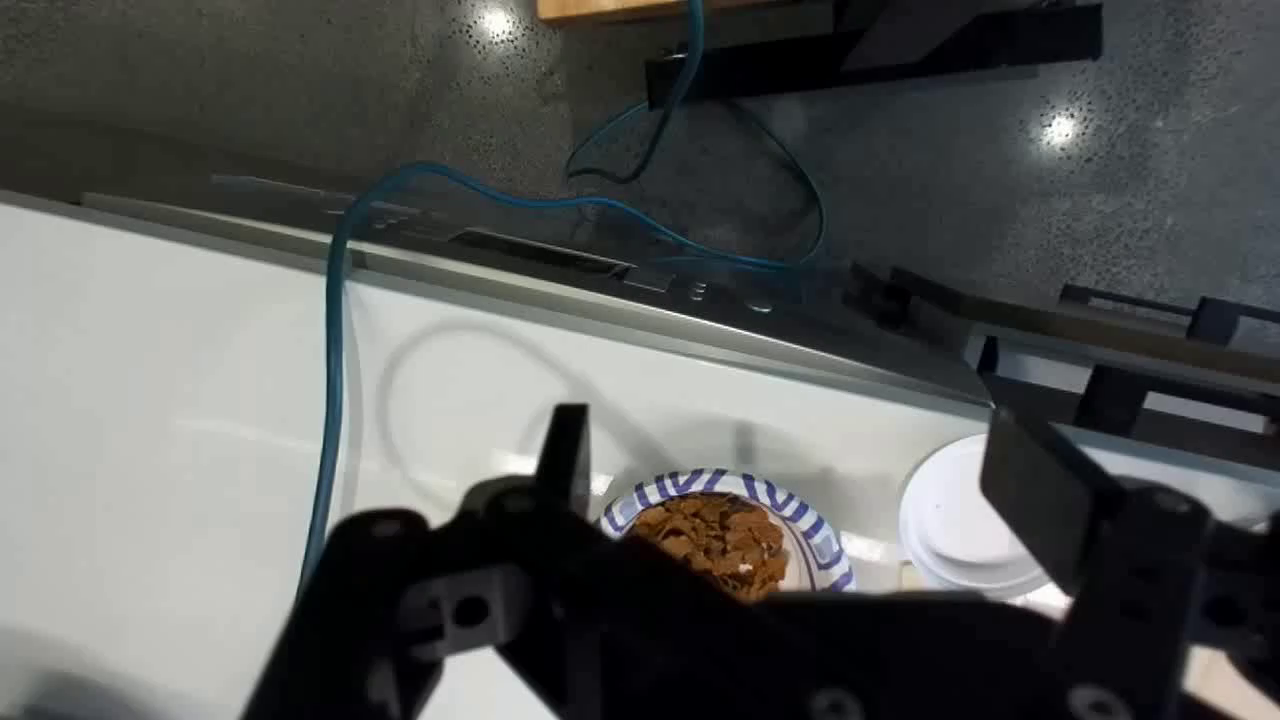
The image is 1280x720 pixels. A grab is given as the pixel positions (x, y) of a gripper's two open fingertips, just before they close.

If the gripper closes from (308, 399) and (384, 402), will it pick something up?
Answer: Yes

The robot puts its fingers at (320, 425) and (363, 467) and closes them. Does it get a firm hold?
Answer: Yes

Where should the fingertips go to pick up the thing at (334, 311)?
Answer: [[322, 392], [369, 401]]

